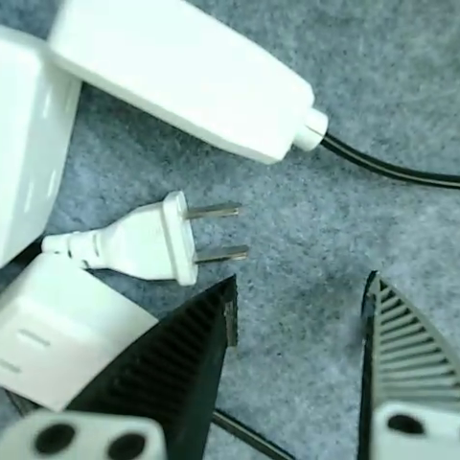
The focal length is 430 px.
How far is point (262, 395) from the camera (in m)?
0.151
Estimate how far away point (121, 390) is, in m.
0.088
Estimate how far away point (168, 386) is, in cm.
9.1
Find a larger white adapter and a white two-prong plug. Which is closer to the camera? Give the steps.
Larger white adapter: at (186, 81), depth ≈ 9.2 cm
White two-prong plug: at (138, 244), depth ≈ 12.4 cm
Comparison: 9.2 < 12.4
Closer: larger white adapter
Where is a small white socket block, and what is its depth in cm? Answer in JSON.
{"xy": [37, 331], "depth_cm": 11.2}
